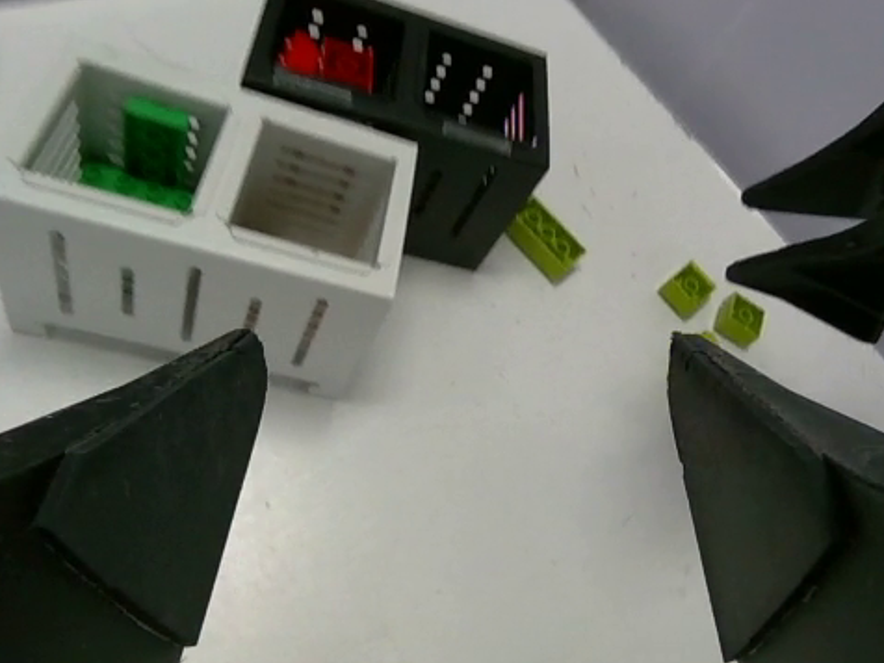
[request] To line up the gripper with the dark green lego at (138, 136), which way, left or right, should the gripper be moved in the camera's view?
[reply] left
[request] In the camera view, is neither 'the gripper is right of the dark green lego at (138, 136)' nor 'the dark green lego at (138, 136) is left of the gripper' false?
[reply] yes
